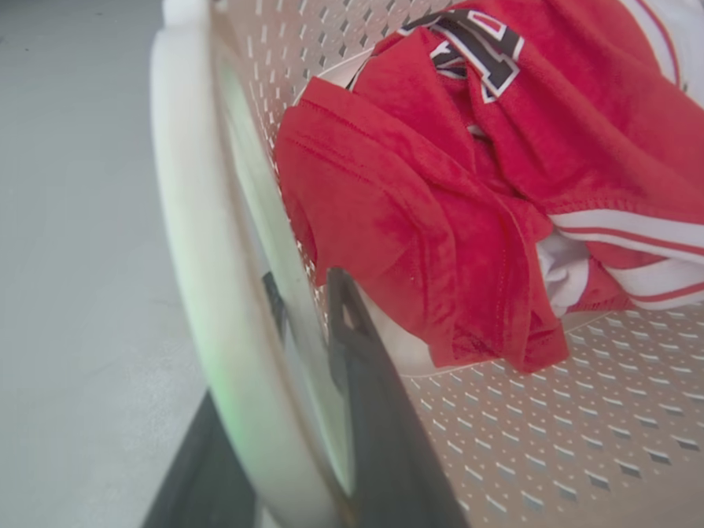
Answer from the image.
Give me the range from the camera to pixel x=61, y=64. Use cm. Just the number. Answer: 24.6
Tell me the distance between the camera and pixel x=86, y=86. Use cm. Just the number. Answer: 25.0
For this image, determine the depth of pixel x=12, y=46. Use cm. Just the number. Answer: 23.8
What is the distance between the camera and pixel x=88, y=101 (cm)? Just the number. Answer: 25.1
So how far away from us is pixel x=60, y=50 in this picture (cm)? Just the number. Answer: 24.5
Is the gap between the camera and pixel x=105, y=175 smaller than 60cm? Reply YES or NO. Answer: YES
Taking depth into account, what's the distance between pixel x=105, y=175 and pixel x=88, y=101 (cm)? Just the number. Answer: 5.3
Find the distance between pixel x=134, y=30 and the camera. Use cm. Just the number. Answer: 25.3
